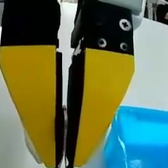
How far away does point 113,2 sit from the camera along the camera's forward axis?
70mm

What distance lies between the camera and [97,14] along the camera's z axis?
6.7 centimetres

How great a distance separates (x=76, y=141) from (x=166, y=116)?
0.456ft

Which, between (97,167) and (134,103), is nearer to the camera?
(97,167)

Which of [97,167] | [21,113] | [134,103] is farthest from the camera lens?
[134,103]

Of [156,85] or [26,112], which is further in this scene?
[156,85]

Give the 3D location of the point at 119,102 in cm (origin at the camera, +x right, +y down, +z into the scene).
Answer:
(1.4, 0.7, 6.5)

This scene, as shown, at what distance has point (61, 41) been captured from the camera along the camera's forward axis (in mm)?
368

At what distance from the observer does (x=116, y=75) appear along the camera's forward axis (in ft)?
0.214

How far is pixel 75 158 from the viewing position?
0.064 meters

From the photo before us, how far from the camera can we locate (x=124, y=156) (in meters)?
0.120

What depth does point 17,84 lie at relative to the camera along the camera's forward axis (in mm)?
57

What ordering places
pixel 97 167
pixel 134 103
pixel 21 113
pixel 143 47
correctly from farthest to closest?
pixel 143 47
pixel 134 103
pixel 97 167
pixel 21 113

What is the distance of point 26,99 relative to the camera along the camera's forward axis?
2.28 inches

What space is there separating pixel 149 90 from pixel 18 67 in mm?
263

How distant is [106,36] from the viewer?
66 millimetres

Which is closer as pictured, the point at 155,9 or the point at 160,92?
the point at 160,92

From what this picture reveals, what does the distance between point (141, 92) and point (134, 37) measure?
24.3cm

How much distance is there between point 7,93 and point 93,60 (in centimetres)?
19.3

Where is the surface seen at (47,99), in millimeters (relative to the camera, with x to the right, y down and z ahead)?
(-13, 5, 59)

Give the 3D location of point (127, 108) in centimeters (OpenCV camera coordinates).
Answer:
(4.2, 2.3, 16.2)

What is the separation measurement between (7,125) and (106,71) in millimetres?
162

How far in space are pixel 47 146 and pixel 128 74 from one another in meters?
0.041
